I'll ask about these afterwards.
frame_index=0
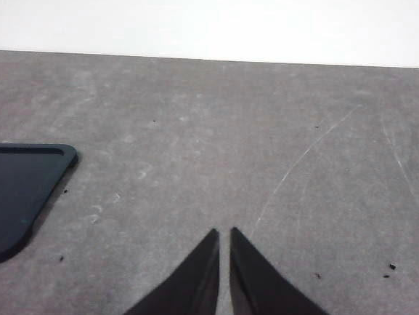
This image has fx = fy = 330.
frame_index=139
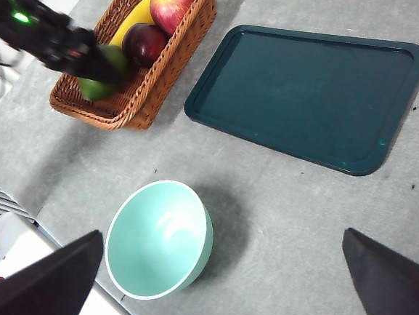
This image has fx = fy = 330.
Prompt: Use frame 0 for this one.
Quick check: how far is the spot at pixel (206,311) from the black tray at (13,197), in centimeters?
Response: 28.1cm

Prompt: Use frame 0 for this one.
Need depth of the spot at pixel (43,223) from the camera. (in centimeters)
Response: I'd estimate 28.9cm.

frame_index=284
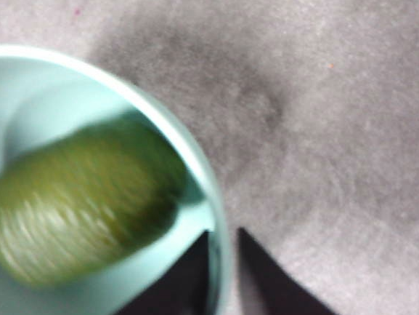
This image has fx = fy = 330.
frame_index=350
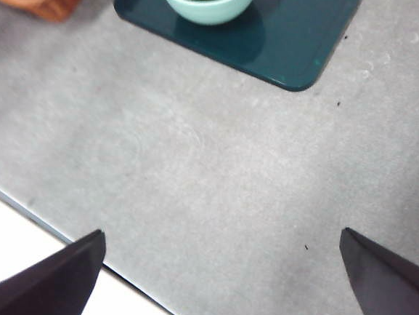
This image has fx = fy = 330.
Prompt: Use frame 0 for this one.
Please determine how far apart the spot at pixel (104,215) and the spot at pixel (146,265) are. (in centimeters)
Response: ~7.2cm

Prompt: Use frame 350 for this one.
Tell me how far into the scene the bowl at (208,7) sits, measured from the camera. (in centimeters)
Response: 33.0cm from the camera.

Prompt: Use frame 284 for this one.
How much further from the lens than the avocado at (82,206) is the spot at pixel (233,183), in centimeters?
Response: 3.9cm.

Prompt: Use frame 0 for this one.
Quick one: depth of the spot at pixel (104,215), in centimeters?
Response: Around 30.0cm.

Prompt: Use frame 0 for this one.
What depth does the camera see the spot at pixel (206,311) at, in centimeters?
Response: It's roughly 9.0cm from the lens.

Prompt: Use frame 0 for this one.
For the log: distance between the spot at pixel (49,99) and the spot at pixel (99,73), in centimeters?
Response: Looks like 12.9cm.

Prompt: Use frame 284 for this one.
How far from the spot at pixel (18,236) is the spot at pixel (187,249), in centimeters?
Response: About 5.3cm, straight-line.

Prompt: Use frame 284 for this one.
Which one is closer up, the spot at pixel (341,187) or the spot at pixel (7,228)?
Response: It's the spot at pixel (7,228).

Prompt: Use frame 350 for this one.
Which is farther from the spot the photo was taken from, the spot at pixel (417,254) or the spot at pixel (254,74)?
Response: I'd go with the spot at pixel (254,74).

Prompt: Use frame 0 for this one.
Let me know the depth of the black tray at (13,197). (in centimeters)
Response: It's about 30.8cm away.

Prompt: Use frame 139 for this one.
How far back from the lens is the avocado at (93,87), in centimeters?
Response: Around 49.4cm.

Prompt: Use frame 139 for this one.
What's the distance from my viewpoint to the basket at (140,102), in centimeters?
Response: Its depth is about 43.0cm.

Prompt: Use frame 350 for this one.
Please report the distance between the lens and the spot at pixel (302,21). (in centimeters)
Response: That's 37.4cm.

